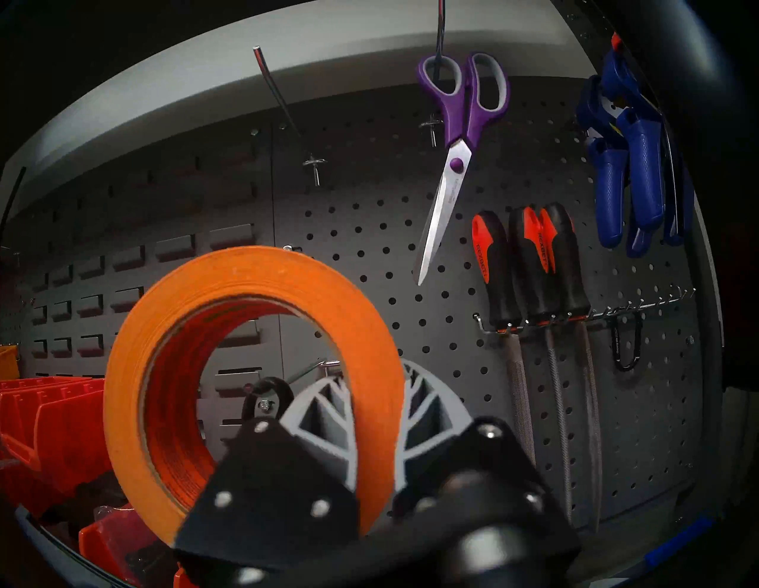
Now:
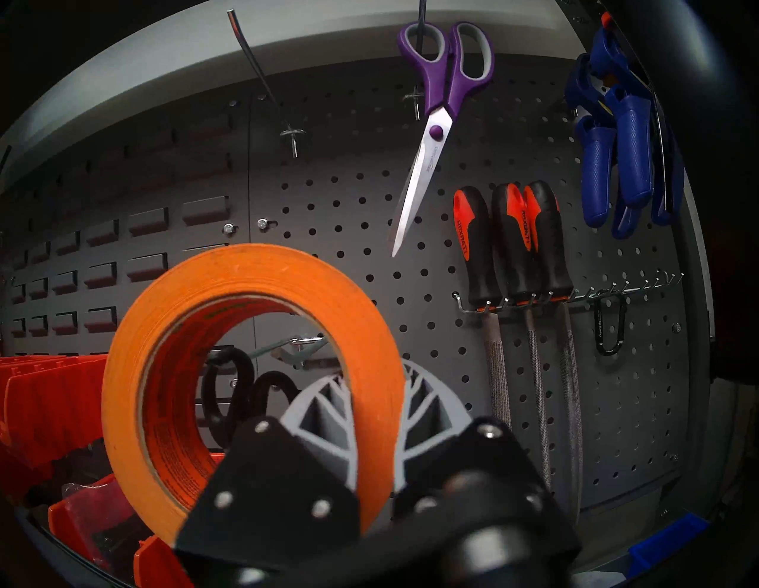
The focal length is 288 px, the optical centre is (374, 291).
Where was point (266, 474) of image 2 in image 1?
on the gripper
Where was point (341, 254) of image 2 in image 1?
[364, 278]
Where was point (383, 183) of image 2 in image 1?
[403, 208]
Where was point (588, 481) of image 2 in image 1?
[607, 493]
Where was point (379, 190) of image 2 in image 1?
[399, 216]
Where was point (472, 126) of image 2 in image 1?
[488, 149]
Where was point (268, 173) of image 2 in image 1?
[291, 201]
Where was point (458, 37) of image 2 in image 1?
[474, 69]
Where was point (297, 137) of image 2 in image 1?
[319, 166]
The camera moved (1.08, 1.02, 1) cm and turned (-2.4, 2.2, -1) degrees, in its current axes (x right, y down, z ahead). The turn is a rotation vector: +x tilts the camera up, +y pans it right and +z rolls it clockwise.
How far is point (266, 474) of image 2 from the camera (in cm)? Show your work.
In image 1: it moves with the camera, so can't triangulate
Depth by eye ≈ 5.8 cm
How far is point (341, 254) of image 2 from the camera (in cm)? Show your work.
In image 1: (364, 278)
Lens distortion: small
With the camera's turn undone = (364, 278) rotated by (2.4, -2.2, 1) degrees = (353, 266)
Shift in x = 353 - 341 = 12 px
Pixels from centre = 353 - 374 = -21 px
Depth = (focal length * move right - pixels from centre * move ahead) / shift = (288 * 1.08 - (-21) * 1) / 12 = (311.04 - (-21)) / 12 = 332.04 / 12 = 27.7 cm
